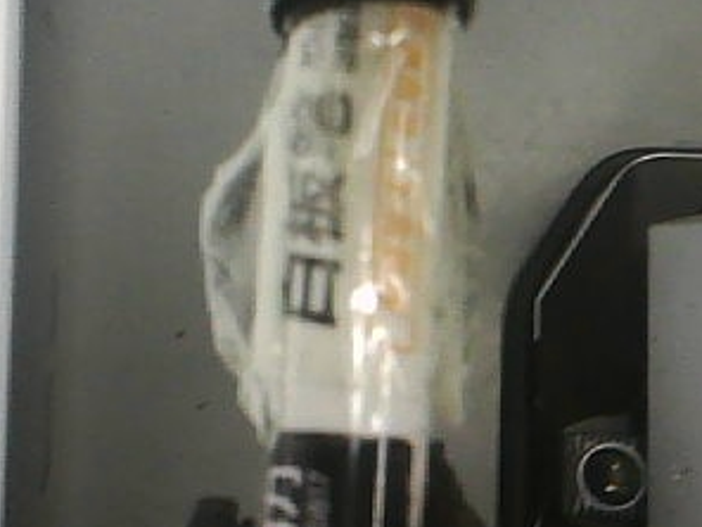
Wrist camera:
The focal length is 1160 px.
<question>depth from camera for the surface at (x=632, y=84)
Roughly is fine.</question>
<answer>106 cm.</answer>
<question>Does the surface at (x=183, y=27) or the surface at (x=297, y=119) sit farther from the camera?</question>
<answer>The surface at (x=183, y=27).</answer>
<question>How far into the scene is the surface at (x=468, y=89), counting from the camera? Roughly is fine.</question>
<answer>106 cm.</answer>
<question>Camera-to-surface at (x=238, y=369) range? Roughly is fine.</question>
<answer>11 cm.</answer>
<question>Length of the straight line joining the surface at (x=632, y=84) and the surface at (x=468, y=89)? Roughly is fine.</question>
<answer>15 cm.</answer>
